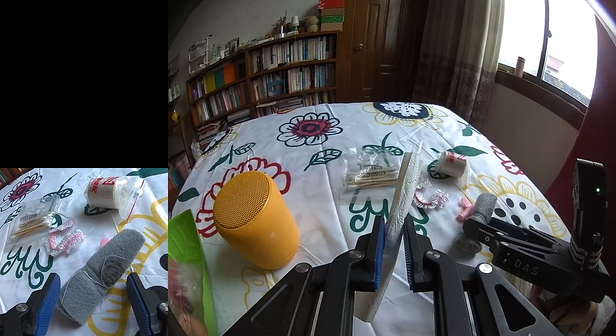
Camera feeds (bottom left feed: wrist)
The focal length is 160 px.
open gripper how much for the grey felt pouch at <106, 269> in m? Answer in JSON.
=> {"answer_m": 0.029}
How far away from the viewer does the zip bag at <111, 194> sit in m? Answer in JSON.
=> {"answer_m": 0.165}
